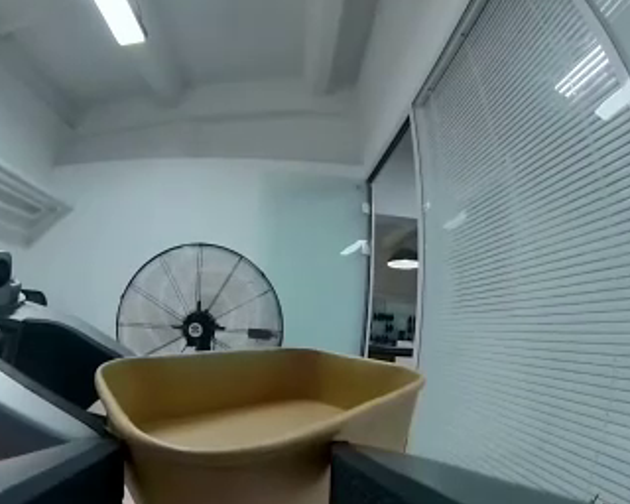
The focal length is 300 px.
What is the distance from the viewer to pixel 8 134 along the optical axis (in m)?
1.709

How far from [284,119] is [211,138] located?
71.2 cm

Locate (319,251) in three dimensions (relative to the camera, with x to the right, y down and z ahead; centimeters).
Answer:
(4.2, -0.9, 245.6)

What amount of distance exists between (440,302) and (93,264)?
8.527 feet

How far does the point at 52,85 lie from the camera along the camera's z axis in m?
2.119

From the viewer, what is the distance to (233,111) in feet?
9.004

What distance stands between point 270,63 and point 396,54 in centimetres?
132.1

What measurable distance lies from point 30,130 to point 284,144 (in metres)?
2.487

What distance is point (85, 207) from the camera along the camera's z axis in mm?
2251

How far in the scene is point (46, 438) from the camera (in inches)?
2.39

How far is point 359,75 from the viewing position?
2.880m

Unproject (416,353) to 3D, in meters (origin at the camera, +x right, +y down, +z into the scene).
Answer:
(0.521, 0.485, 1.462)

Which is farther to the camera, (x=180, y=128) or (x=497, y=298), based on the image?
(x=180, y=128)

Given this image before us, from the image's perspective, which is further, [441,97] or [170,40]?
[170,40]

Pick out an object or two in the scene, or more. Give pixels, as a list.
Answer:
- container (254, 445)

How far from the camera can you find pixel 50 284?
2.016m

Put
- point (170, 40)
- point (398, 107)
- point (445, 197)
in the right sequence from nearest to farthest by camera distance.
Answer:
point (445, 197), point (398, 107), point (170, 40)

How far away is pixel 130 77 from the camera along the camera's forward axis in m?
2.422
